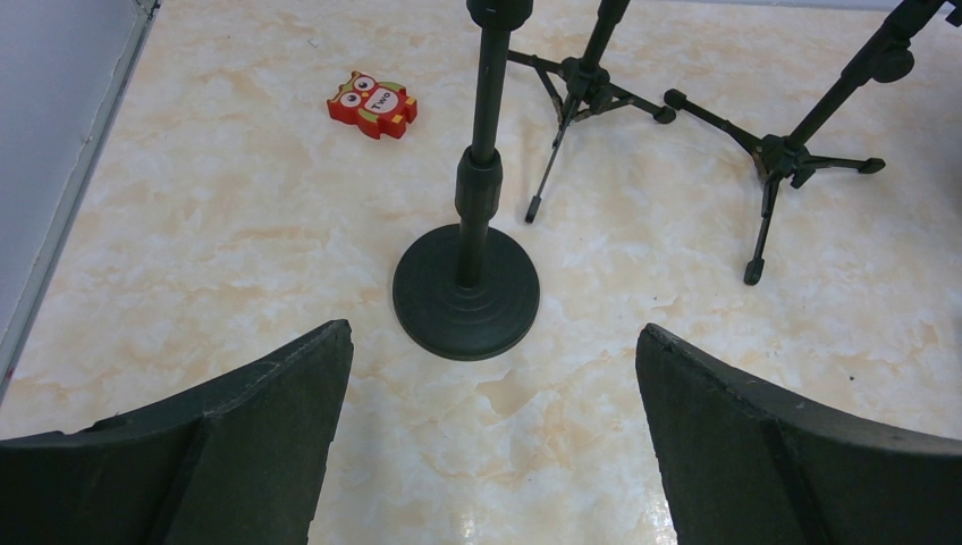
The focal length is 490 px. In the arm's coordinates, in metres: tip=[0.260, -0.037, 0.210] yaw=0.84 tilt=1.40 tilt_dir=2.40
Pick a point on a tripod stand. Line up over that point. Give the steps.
Tripod stand: pixel (883, 61)
Where the gripper would land: (465, 455)
Error right in the image: about 0.264 m
Error up in the image: about 0.223 m
Image right, in the arm's axes = (cos(yaw), sin(yaw)) = (cos(0.84), sin(0.84)) = (0.667, 0.745)
Image up, in the arm's axes = (-sin(yaw), cos(yaw)) = (-0.745, 0.667)
Move = error right * image right + error up * image up = 0.264 * (0.667, 0.745) + 0.223 * (-0.745, 0.667) = (0.010, 0.345) m
New position = tip + move = (0.260, -0.037) + (0.010, 0.345) = (0.270, 0.308) m
Length of the move = sqrt(0.010^2 + 0.345^2) = 0.345 m
Lined up to begin with (within 0.02 m)? 0.345 >= 0.02, so no
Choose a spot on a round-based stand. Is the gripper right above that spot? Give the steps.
Round-based stand: pixel (462, 323)
Where the gripper would land: (465, 455)
Error right in the image: about -0.006 m
Error up in the image: about 0.086 m
Image right, in the arm's axes = (cos(yaw), sin(yaw)) = (cos(0.84), sin(0.84)) = (0.667, 0.745)
Image up, in the arm's axes = (-sin(yaw), cos(yaw)) = (-0.745, 0.667)
Move = error right * image right + error up * image up = -0.006 * (0.667, 0.745) + 0.086 * (-0.745, 0.667) = (-0.068, 0.053) m
New position = tip + move = (0.260, -0.037) + (-0.068, 0.053) = (0.192, 0.016) m
Length of the move = sqrt((-0.068)^2 + 0.053^2) = 0.086 m
Lined up (within 0.02 m)? 0.086 >= 0.02, so no
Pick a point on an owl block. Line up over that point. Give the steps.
Owl block: pixel (372, 105)
Where the gripper would land: (465, 455)
Error right in the image: about -0.091 m
Error up in the image: about 0.289 m
Image right, in the arm's axes = (cos(yaw), sin(yaw)) = (cos(0.84), sin(0.84)) = (0.667, 0.745)
Image up, in the arm's axes = (-sin(yaw), cos(yaw)) = (-0.745, 0.667)
Move = error right * image right + error up * image up = -0.091 * (0.667, 0.745) + 0.289 * (-0.745, 0.667) = (-0.276, 0.125) m
New position = tip + move = (0.260, -0.037) + (-0.276, 0.125) = (-0.016, 0.088) m
Length of the move = sqrt((-0.276)^2 + 0.125^2) = 0.303 m
Lined up to begin with (within 0.02 m)? 0.303 >= 0.02, so no
